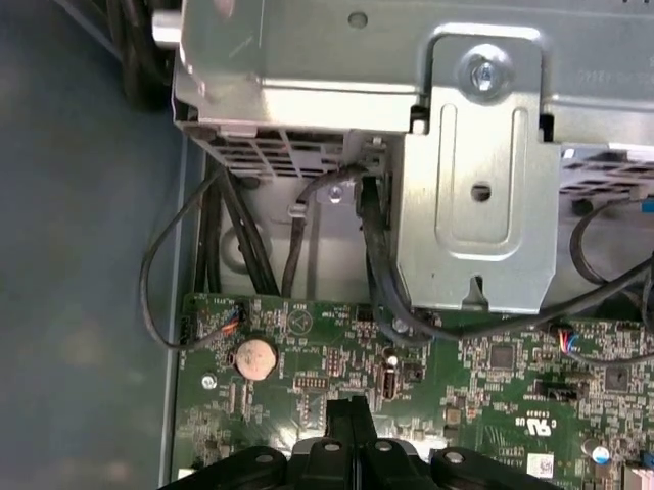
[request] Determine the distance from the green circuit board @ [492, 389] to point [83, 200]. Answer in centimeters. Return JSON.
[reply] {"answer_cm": 19.6}
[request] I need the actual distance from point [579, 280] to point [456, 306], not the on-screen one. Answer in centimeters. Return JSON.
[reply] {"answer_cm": 13.4}
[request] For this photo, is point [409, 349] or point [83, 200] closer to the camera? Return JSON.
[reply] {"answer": "point [83, 200]"}
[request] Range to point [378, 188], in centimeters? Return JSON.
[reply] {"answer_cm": 14.4}
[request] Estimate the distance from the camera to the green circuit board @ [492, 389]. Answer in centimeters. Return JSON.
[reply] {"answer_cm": 20.2}
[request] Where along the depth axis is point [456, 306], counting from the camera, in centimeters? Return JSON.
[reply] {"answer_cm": 12.3}
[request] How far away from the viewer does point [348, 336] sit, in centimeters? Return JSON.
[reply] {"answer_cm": 20.4}
